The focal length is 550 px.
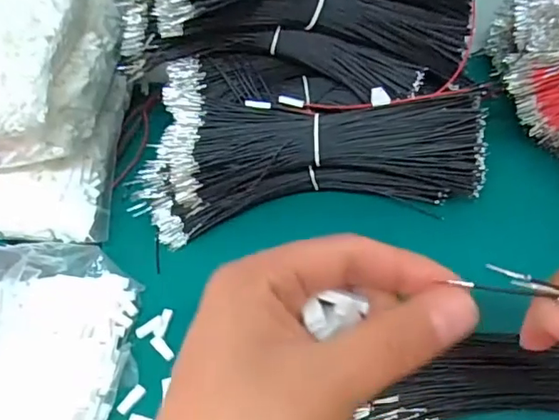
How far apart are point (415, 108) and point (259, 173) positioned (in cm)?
12.3

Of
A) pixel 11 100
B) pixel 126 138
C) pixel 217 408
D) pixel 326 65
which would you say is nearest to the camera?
pixel 217 408

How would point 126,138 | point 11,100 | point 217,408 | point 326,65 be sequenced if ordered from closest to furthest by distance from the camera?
point 217,408 < point 11,100 < point 326,65 < point 126,138

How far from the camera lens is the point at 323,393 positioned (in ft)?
0.535

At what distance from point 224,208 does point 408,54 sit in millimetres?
180

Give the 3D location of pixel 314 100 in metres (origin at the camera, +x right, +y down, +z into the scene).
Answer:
(0.028, -0.087, 0.437)

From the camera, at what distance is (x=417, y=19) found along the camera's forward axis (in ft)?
1.318

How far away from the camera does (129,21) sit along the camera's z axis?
42.4cm

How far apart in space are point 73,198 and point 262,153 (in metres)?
0.156

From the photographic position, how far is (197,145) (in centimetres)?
39.6

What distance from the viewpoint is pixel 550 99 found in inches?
16.13

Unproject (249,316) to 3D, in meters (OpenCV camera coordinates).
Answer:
(-0.010, 0.034, 0.176)

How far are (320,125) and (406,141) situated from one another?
0.062m

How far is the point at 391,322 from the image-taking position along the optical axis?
6.63 inches

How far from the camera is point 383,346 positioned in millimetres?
167

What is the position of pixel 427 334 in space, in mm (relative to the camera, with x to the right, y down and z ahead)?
(46, 39, 168)

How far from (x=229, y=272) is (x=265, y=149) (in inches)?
8.51

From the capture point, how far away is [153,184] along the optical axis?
1.410ft

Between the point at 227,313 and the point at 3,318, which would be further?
the point at 3,318

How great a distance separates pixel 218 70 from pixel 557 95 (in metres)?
0.262

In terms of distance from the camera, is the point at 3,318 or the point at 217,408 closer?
the point at 217,408

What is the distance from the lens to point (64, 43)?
1.332 feet

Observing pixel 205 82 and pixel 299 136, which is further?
pixel 205 82
